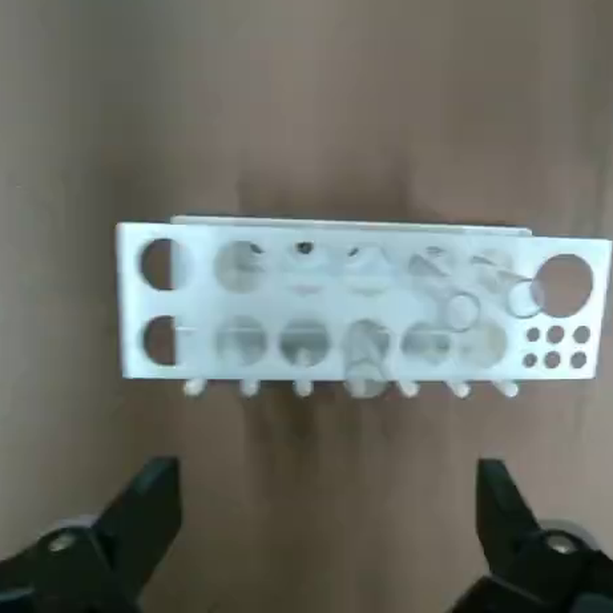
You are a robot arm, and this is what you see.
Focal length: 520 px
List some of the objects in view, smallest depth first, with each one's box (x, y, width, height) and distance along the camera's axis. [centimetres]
- white test tube rack: [117, 217, 495, 181]; 23.2 cm
- clear plastic test tube: [408, 254, 73, 78]; 23.5 cm
- clear plastic test tube: [472, 257, 73, 62]; 23.6 cm
- clear plastic test tube: [343, 320, 48, 79]; 23.9 cm

